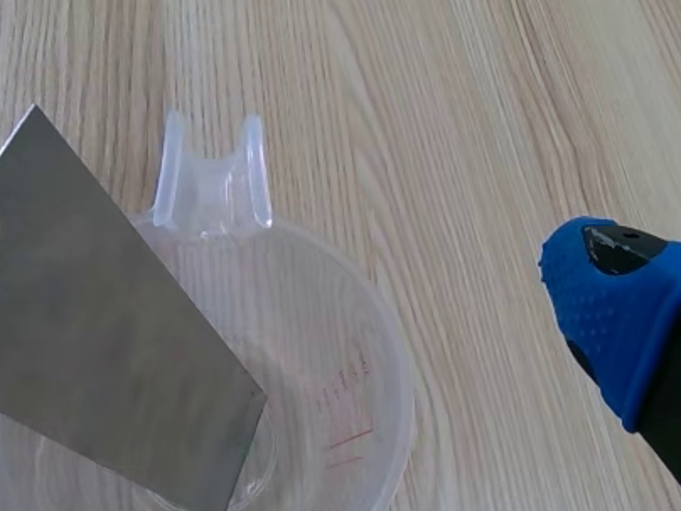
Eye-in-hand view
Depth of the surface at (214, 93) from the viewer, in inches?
around 11.3 inches
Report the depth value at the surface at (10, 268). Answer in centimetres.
around 9.5 centimetres
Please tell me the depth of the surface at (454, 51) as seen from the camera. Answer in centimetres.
around 32.1 centimetres
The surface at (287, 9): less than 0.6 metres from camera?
yep
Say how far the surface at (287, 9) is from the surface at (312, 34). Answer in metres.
around 0.019 metres
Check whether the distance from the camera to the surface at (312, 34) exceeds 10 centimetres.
yep
